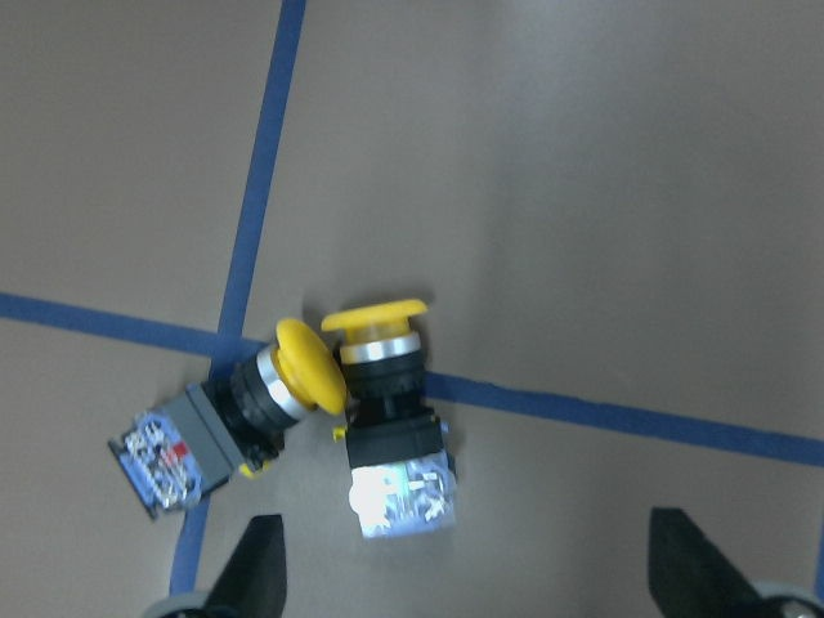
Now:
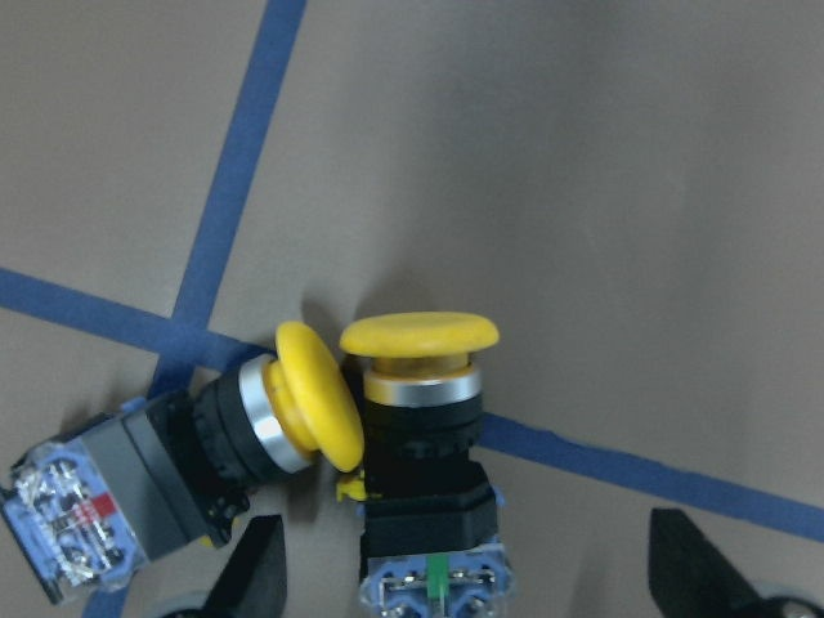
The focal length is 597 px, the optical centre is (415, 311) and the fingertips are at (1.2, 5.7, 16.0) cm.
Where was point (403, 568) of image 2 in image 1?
[377, 476]
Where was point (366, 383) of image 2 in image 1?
[341, 351]
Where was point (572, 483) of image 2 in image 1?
[510, 419]
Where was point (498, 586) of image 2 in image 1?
[444, 485]
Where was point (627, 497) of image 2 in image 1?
[554, 426]
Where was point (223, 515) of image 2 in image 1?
[257, 456]
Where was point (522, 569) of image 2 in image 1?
[475, 485]
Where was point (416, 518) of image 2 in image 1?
[382, 438]
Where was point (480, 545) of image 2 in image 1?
[429, 454]
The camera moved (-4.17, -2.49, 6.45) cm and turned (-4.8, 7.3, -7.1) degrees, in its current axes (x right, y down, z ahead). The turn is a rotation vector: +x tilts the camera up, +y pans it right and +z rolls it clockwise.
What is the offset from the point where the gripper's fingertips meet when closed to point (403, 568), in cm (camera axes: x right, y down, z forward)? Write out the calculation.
Match in image 1: (377, 476)
Lens distortion: small
Without the rotation = (377, 476) rotated by (4.8, -7.3, 7.1) degrees = (284, 415)
Shift in y = 415 − 568 = -153 px
Pixels from centre = 415 − 311 = 104 px
Depth = (focal length × move down − pixels from centre × move ahead) ÷ shift = (597 × (-2.49) − 104 × 6.45) ÷ (-153) = (-1486.53 − 670.8) ÷ (-153) = -2157.33 ÷ (-153) = 14.1 cm
Right of the camera = (x − centre x) × depth ÷ focal length = (403 − 415) × 14.1 ÷ 597 = -0.3 cm
Down from the camera = (y − centre y) × depth ÷ focal length = (568 − 311) × 14.1 ÷ 597 = 6.1 cm
From the fingertips = (right, down, depth) − fingertips = (-0.3, 6.1, 14.1) − (1.2, 5.7, 16.0) = (-1.5, 0.4, -1.9) cm
Between the fingers? yes
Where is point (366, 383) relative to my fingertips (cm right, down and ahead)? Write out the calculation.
Match in image 1: (341, 351)
Lens distortion: small
Without the rotation = (341, 351) rotated by (4.8, -7.3, 7.1) degrees = (261, 287)
Shift in x = 261 − 366 = -105 px
Pixels from centre = 261 − 415 = -154 px
Depth = (focal length × move right − pixels from centre × move ahead) ÷ shift = (597 × (-4.17) − (-154) × 6.45) ÷ (-105) = (-2489.49 − (-993.3)) ÷ (-105) = -1496.19 ÷ (-105) = 14.2 cm
Right of the camera = (x − centre x) × depth ÷ focal length = (366 − 415) × 14.2 ÷ 597 = -1.2 cm
Down from the camera = (y − centre y) × depth ÷ focal length = (383 − 311) × 14.2 ÷ 597 = 1.7 cm
From the fingertips = (right, down, depth) − fingertips = (-1.2, 1.7, 14.2) − (1.2, 5.7, 16.0) = (-2.4, -4.0, -1.8) cm
Between the fingers? no
